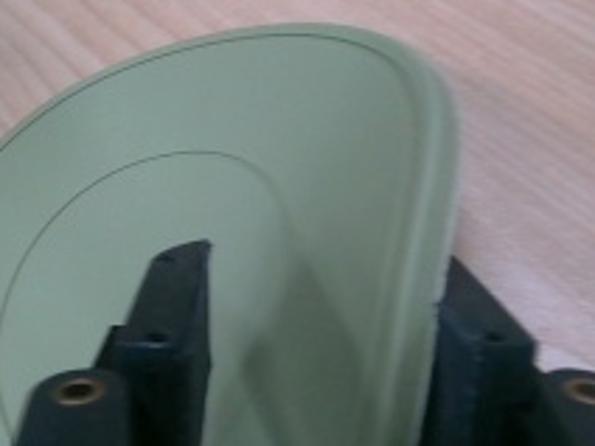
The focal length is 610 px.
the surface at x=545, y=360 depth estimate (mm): 126
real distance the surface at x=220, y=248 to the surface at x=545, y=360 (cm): 6.9
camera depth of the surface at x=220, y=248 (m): 0.119
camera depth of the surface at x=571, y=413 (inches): 2.6
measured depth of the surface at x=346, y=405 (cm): 8.5
